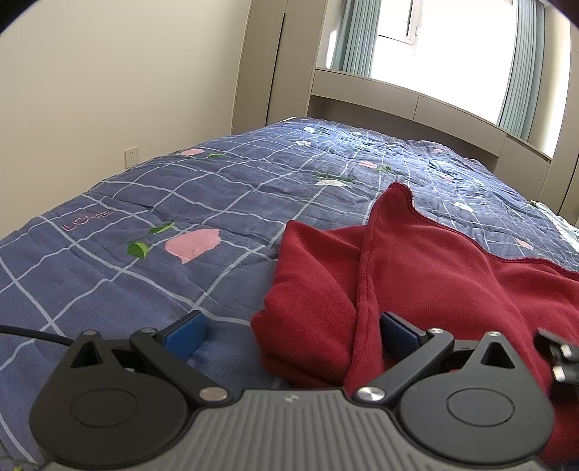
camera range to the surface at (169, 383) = 6.6 cm
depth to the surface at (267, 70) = 155.7 cm
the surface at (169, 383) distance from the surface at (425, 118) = 188.3 cm
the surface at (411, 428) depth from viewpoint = 4.5 cm
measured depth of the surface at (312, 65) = 146.9 cm
